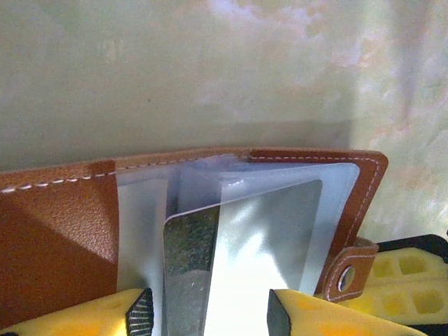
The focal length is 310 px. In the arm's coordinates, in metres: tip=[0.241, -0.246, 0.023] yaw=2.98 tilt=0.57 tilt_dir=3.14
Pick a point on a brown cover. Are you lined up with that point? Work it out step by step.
Brown cover: pixel (37, 231)
Going straight down, the gripper lands at: (201, 275)
Error right in the image ≈ -0.041 m
Error up in the image ≈ 0.030 m
Image right, in the arm's axes = (cos(yaw), sin(yaw)) = (cos(2.98), sin(2.98)) = (-0.987, 0.161)
Image up, in the arm's axes = (-sin(yaw), cos(yaw)) = (-0.161, -0.987)
Move = error right × image right + error up × image up = -0.041 × (-0.987, 0.161) + 0.030 × (-0.161, -0.987) = (0.036, -0.036) m
Target = tip + move = (0.241, -0.246) + (0.036, -0.036) = (0.277, -0.282) m
Length of the move = √(0.036² + (-0.036)²) = 0.051 m
Lined up (within 0.02 m)? 0.051 ≥ 0.02, so no
